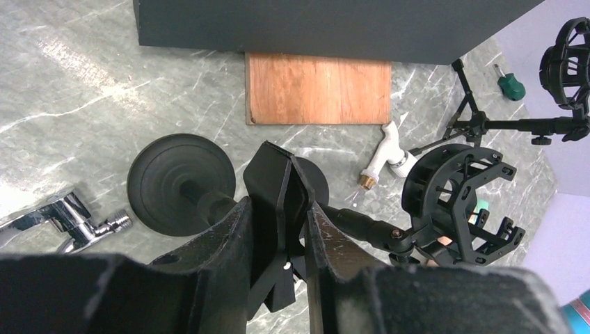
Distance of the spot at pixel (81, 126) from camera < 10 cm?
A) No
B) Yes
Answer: A
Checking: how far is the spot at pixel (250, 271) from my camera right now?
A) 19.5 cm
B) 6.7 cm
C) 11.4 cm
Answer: C
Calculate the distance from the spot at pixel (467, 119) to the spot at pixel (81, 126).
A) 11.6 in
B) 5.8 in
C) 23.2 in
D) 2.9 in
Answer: C
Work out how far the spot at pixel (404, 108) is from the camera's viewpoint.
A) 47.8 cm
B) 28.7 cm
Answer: A
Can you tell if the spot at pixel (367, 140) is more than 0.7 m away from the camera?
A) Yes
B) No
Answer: B
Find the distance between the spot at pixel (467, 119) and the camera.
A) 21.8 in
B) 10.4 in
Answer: A
